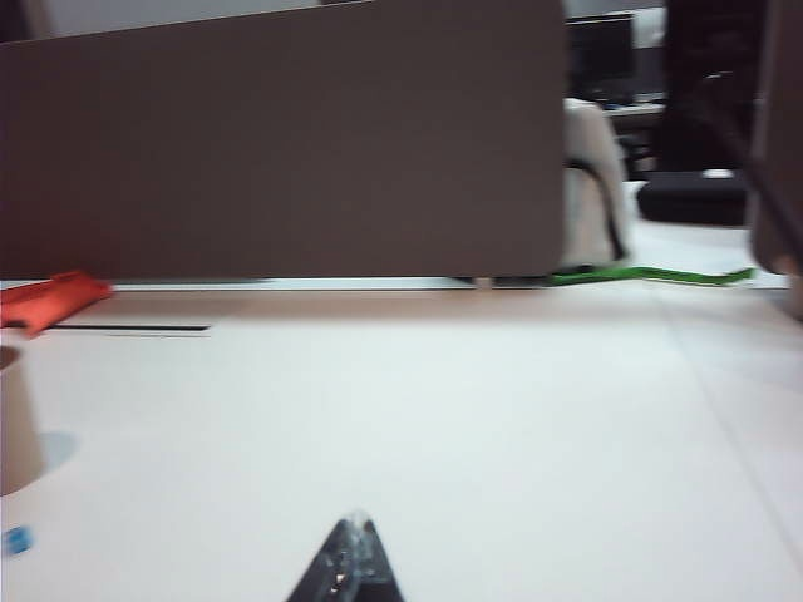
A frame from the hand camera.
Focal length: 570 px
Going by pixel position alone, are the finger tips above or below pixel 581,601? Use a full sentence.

In the frame, the finger tips are above pixel 581,601.

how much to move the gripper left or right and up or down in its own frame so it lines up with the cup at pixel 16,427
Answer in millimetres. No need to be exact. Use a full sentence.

Move the gripper 278 millimeters to the left and 212 millimeters down.

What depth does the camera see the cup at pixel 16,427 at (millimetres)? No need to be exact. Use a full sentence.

The camera is separated from the cup at pixel 16,427 by 411 millimeters.

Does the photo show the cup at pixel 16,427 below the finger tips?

No.

